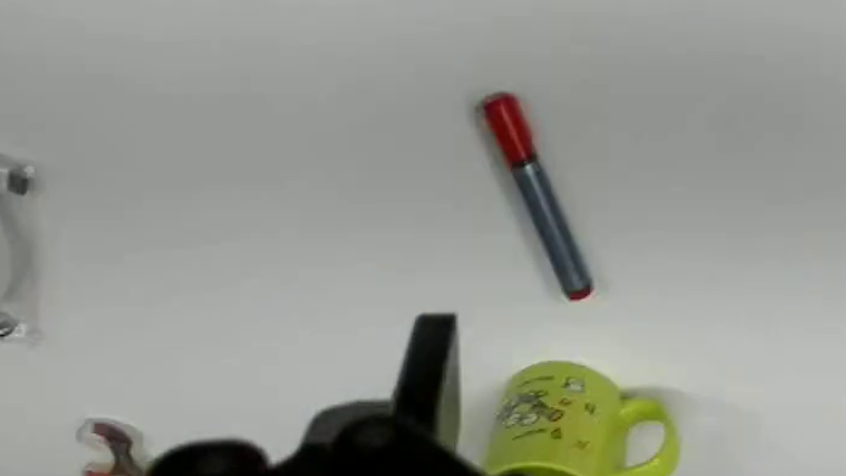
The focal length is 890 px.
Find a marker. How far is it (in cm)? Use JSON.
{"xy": [537, 198], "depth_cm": 49.2}
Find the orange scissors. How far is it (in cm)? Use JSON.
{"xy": [113, 465], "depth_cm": 67.6}
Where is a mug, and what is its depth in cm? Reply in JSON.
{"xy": [556, 426], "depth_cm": 50.0}
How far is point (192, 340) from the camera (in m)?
0.60
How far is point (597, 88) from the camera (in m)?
0.47
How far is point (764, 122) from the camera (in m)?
0.47
